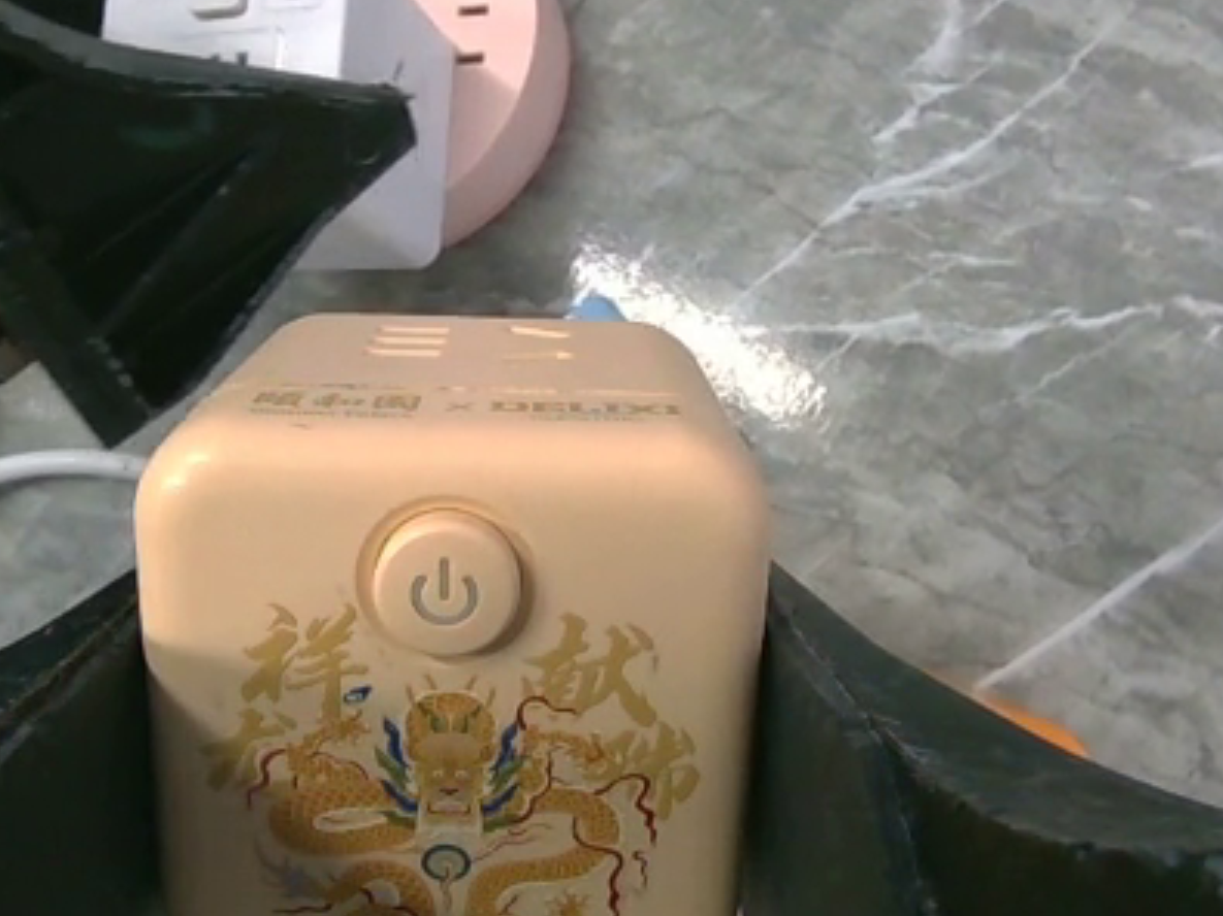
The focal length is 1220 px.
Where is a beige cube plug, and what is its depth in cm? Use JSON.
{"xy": [453, 608], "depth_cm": 10.4}
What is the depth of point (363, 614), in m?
0.106
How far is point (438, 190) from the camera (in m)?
0.295
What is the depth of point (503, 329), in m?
0.144
